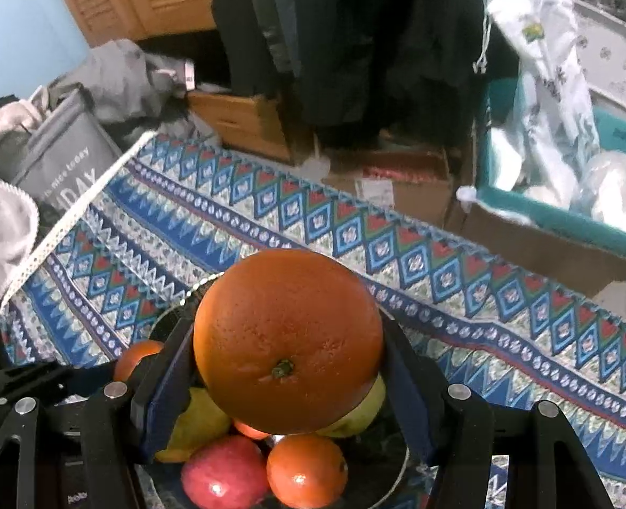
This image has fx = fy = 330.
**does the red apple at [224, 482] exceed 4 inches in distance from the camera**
yes

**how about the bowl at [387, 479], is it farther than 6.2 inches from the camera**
yes

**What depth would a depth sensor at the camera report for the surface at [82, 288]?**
14.1 inches

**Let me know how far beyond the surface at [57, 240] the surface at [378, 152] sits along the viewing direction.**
12.9 inches

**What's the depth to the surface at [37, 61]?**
25.8 inches

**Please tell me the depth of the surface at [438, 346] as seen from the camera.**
10.6 inches

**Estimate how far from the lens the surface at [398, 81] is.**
19.4 inches

